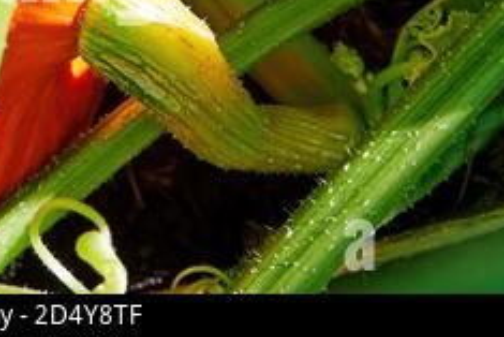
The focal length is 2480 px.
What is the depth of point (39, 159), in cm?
81.4
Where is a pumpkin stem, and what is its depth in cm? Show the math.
Location: (200, 82)
Edges: (89, 3), (331, 168)
Size in pixels = sqrt((331 - 89)^2 + (168 - 3)^2) = 293 px
Real size: about 9.2 cm
Distance = focal length * real size / size in pixels = 2480 * 9.2 / 293 = 77.9 cm
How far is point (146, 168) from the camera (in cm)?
92.0
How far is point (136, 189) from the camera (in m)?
0.913
